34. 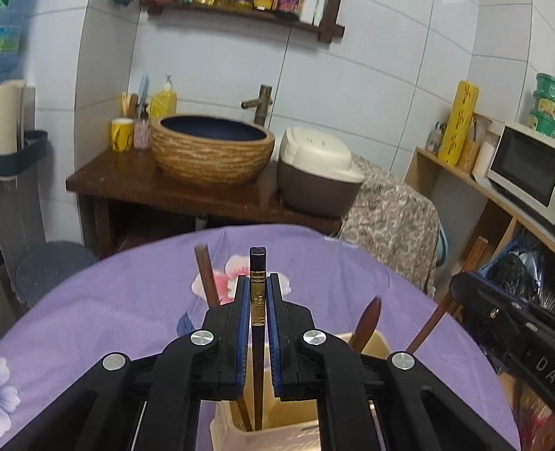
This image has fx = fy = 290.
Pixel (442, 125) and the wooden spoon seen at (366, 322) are 1231 mm apart.
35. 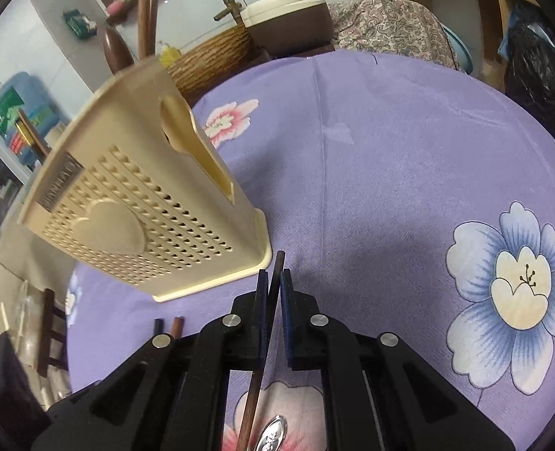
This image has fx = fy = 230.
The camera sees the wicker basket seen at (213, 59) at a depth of 514 mm.
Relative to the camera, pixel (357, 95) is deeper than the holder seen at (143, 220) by 150 mm.
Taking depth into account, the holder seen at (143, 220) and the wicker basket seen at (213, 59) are 648 mm apart.
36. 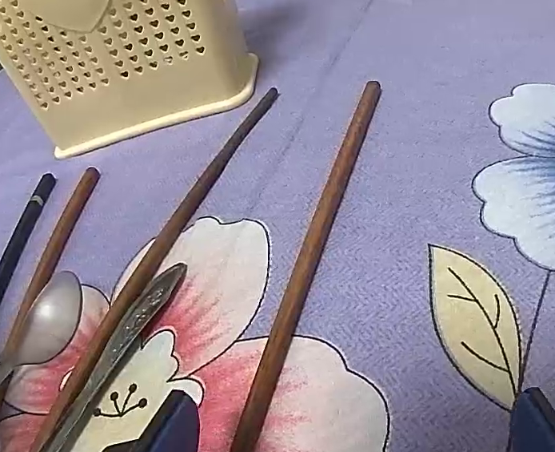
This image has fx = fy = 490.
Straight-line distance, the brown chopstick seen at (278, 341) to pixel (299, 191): 70 mm.
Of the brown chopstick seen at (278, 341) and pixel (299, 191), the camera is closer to the brown chopstick seen at (278, 341).
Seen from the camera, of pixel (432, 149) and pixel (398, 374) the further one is pixel (432, 149).
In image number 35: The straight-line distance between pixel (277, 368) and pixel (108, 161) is 148 mm.
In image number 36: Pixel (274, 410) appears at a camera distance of 138 mm.
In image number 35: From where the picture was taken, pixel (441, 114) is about 179 mm away.
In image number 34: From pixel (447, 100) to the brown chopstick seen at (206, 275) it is 1399 mm.
